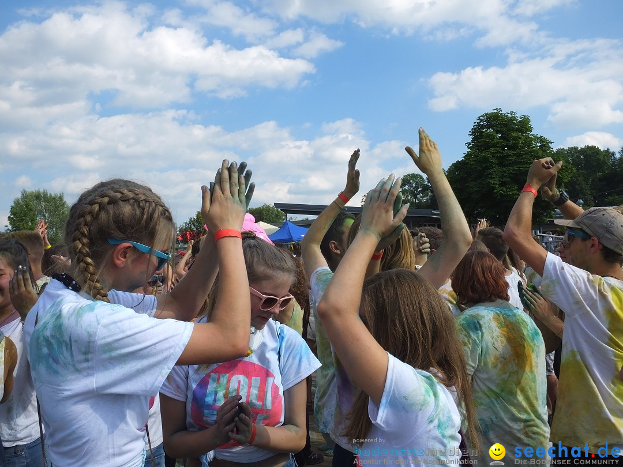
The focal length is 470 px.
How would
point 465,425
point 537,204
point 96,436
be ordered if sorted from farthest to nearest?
point 537,204 → point 465,425 → point 96,436

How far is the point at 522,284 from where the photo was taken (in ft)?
12.9

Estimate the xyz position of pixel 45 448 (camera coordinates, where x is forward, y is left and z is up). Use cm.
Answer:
(256, 144, -116)

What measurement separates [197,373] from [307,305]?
126 inches

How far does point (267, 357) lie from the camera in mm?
2283

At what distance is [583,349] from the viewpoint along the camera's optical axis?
2.89 m

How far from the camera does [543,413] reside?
2918 millimetres

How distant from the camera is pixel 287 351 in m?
2.37

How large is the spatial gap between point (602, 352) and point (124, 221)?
2.76 m

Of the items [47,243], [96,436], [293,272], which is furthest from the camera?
[47,243]

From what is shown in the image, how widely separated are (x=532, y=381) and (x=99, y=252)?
254 centimetres

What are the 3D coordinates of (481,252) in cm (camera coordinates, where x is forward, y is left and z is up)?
(328, -118, -13)

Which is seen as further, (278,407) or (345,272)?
(278,407)

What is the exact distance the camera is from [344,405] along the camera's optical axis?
8.38 ft

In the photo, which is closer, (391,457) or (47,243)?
(391,457)

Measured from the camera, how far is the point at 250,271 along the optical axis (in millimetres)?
2365

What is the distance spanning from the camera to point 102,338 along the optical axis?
4.86ft

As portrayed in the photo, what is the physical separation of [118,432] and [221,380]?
64 centimetres

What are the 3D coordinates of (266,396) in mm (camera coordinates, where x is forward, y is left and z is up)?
(2227, 210, -769)

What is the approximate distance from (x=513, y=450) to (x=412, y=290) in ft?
5.37

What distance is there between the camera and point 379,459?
1699mm

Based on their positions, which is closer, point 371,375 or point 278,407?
point 371,375

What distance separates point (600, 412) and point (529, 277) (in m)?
1.89
